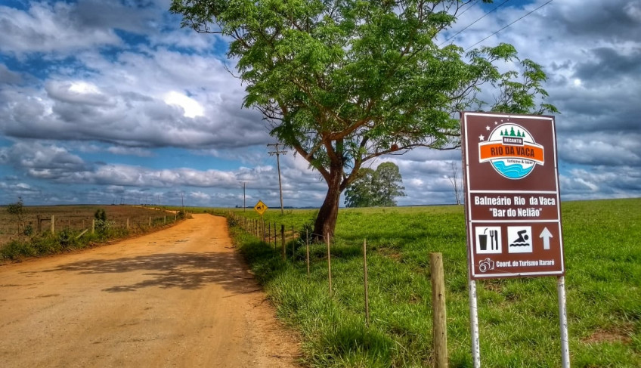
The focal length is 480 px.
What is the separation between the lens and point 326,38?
14.3 metres

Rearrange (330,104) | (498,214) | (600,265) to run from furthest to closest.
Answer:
(330,104) > (600,265) > (498,214)

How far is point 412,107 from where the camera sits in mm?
13898

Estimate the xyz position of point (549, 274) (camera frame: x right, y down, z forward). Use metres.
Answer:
(2.30, 0.91, 4.77)

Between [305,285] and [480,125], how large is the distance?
6924 mm

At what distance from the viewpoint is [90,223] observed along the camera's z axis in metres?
45.5

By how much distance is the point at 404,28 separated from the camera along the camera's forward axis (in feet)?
40.0

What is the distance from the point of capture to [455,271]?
1212cm

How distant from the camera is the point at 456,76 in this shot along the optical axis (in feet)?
41.3

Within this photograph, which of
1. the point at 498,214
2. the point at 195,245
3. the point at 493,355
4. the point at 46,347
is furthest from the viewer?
the point at 195,245

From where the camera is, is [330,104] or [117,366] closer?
[117,366]

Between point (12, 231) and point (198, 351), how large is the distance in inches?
1462

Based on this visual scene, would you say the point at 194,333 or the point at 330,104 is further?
the point at 330,104

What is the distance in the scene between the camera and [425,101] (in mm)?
13703

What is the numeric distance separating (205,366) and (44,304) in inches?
237

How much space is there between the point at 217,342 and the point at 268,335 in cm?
88

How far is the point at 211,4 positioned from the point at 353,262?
933cm

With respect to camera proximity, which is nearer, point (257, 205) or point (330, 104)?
point (330, 104)

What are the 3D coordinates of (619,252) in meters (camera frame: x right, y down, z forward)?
(8.04, 1.85, 12.79)

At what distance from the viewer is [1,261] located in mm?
18219

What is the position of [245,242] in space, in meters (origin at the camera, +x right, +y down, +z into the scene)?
(-4.14, 3.21, 26.20)

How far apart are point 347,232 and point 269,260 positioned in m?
9.33

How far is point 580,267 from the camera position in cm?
1148
